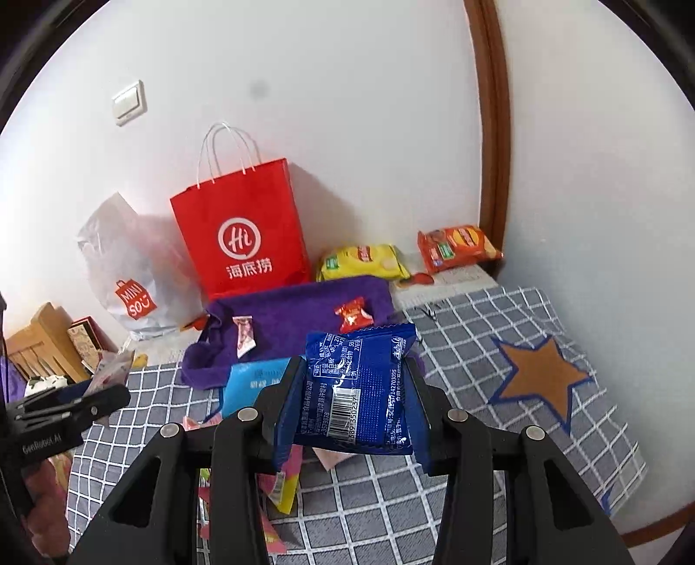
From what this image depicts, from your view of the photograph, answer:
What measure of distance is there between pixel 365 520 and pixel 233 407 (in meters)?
0.20

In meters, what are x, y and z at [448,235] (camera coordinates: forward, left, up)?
(0.596, -0.226, 0.140)

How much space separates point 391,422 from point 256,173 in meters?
0.43

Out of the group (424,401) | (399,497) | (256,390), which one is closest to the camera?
(424,401)

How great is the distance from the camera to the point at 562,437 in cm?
22.0

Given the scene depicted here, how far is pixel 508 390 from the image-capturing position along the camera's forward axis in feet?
0.98

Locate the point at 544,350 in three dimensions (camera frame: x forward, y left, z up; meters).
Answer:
(0.339, -0.305, -0.088)

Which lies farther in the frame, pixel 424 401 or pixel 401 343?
pixel 401 343

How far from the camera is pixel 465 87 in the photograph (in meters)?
0.43

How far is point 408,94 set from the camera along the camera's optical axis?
17.19 inches

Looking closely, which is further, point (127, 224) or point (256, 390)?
point (127, 224)

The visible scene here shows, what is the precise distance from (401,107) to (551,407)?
0.60 metres

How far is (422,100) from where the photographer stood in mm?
447

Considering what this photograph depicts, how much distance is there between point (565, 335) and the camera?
0.38m

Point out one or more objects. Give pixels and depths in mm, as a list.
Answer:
- brown star [543,374]: 303 mm
- orange chip bag [456,246]: 574 mm
- blue snack packet [359,391]: 98 mm
- yellow chip bag [361,261]: 557 mm

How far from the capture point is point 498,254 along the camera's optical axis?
0.57 meters

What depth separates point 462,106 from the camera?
46.0cm

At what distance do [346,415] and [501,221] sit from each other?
2.191 feet
